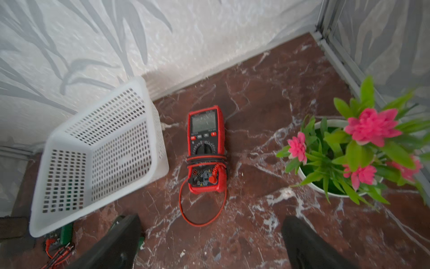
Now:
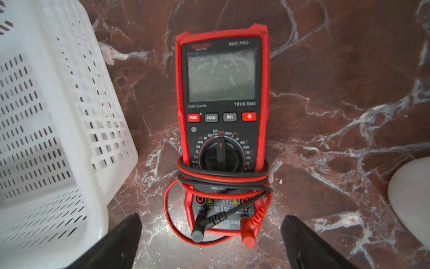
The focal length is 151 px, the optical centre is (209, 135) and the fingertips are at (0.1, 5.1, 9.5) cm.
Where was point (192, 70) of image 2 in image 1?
[193, 122]
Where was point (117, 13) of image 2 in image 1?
[169, 111]
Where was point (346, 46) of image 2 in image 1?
[259, 108]
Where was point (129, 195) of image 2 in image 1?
[160, 195]
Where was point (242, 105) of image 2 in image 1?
[211, 130]
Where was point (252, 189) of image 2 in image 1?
[215, 160]
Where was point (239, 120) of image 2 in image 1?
[210, 136]
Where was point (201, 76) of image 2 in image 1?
[196, 123]
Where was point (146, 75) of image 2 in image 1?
[177, 132]
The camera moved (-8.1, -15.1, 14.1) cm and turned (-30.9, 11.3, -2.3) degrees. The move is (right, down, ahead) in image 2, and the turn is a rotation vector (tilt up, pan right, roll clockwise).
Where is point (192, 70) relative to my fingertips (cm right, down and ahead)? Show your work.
Match in image 1: (193, 122)
Lens distortion: small
Without the rotation = (193, 122) rotated by (30.9, -11.3, 2.3) degrees = (156, 21)
Disparity in y = 21 - 70 = -49 px
Pixels from centre = 21 - 135 = -114 px
Depth = (focal length × move down - pixels from centre × move ahead) / disparity = (151 × (-15.1) - (-114) × 14.1) / (-49) = (-2280.1 - (-1607.4)) / (-49) = -672.7 / (-49) = 13.7 cm
Right of the camera ≈ -1.6 cm
Down from the camera ≈ -5.5 cm
From the fingertips = (right, down, depth) - fingertips = (-1.6, -5.5, 13.7) - (0.1, 5.1, 9.5) = (-1.7, -10.6, 4.2) cm
If I closed now, would that point be between the fingertips? no
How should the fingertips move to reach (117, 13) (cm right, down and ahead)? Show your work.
Match in image 1: (169, 111)
Lens distortion: small, but non-square pixels can throw off triangulation
Estimated depth ≈ 18.1 cm
Right of the camera ≈ -11.1 cm
Down from the camera ≈ -13.6 cm
From the fingertips = (right, down, depth) - fingertips = (-11.1, -13.6, 18.1) - (0.1, 5.1, 9.5) = (-11.2, -18.7, 8.6) cm
If I closed now, would that point be between the fingertips? no
